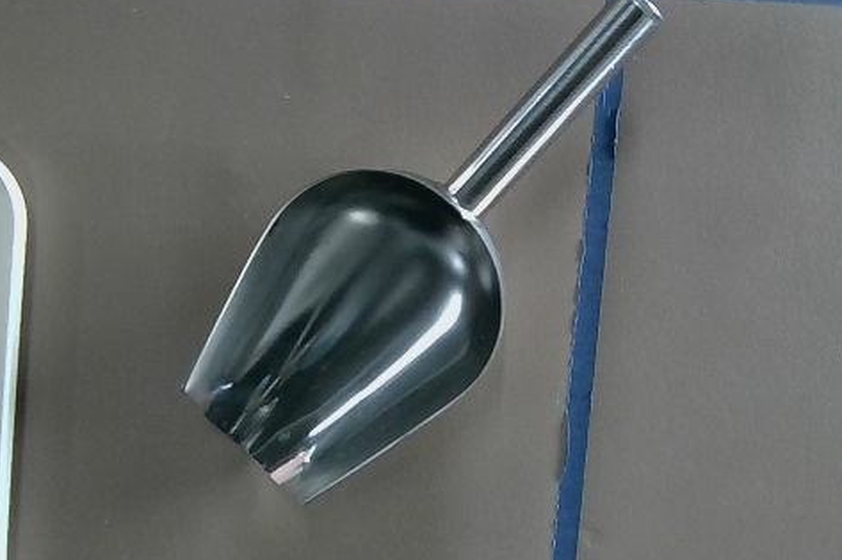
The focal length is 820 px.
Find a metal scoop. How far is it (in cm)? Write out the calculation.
Pixel: (360, 320)
Edge pixels: (236, 438), (660, 14)
Span in the image = sqrt((660 - 236)^2 + (438 - 14)^2) = 600 px
True span: about 23.2 cm
Depth = focal length * true span / span in the image = 820 * 23.2 / 600 = 31.7 cm
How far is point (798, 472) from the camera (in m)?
0.336
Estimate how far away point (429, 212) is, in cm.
30.4
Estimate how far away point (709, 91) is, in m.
0.330
